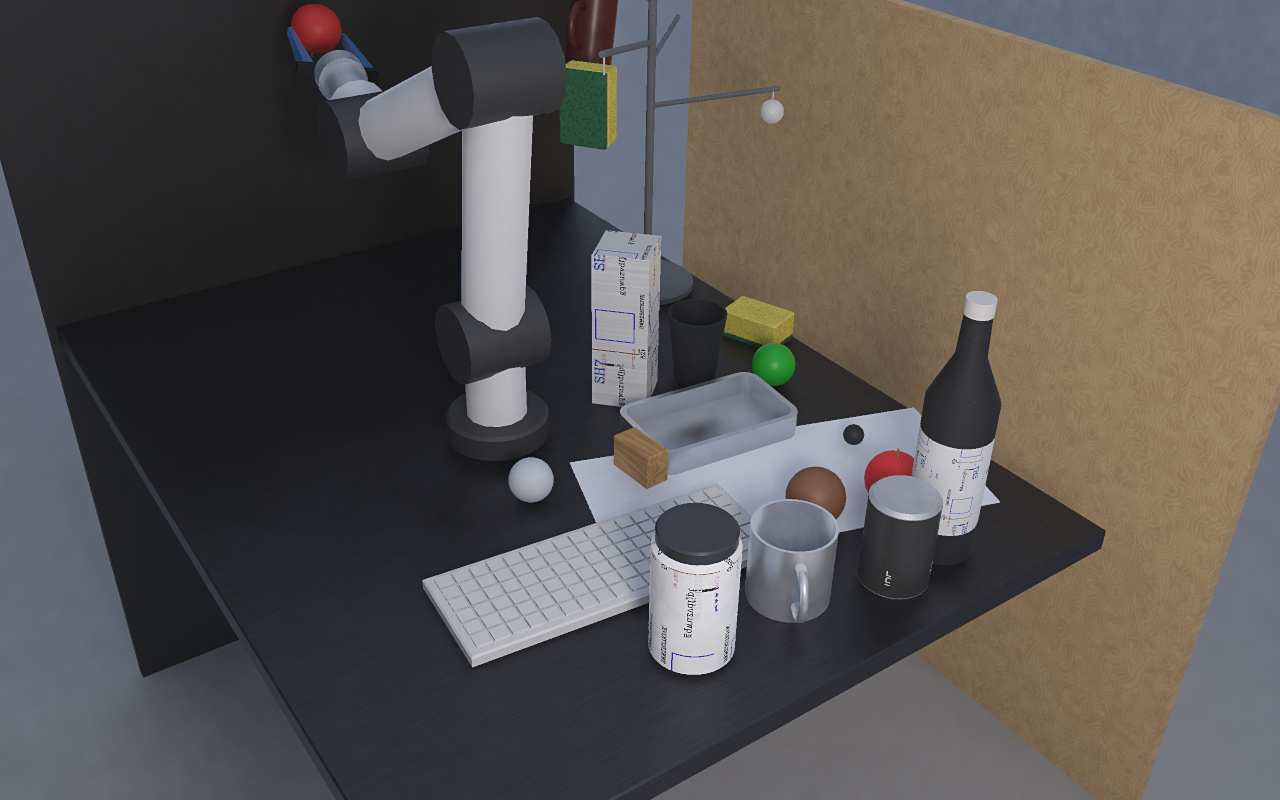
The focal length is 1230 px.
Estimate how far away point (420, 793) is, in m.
1.05
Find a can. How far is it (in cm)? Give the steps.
Position in the image: (899, 536)
Edges: (891, 598), (909, 476)
Span in pixels = sqrt((909 - 891)^2 + (598 - 476)^2) = 123 px
True span: about 12.7 cm
Distance = focal length * true span / span in pixels = 1230 * 12.7 / 123 = 127.0 cm
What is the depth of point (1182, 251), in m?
1.49
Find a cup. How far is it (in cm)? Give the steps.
Position in the image: (696, 339)
Edges: (697, 299), (697, 383)
Span in pixels = 383 - 299 = 84 px
True span: about 11.2 cm
Distance = focal length * true span / span in pixels = 1230 * 11.2 / 84 = 164.0 cm
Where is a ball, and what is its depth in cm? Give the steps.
Position in the image: (818, 489)
Edges: (792, 478), (845, 499)
Span in pixels = sqrt((845 - 792)^2 + (499 - 478)^2) = 57 px
True span: about 6.1 cm
Distance = focal length * true span / span in pixels = 1230 * 6.1 / 57 = 131.6 cm
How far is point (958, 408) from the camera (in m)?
1.22
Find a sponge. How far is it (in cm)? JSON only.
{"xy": [758, 322], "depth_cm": 168.5}
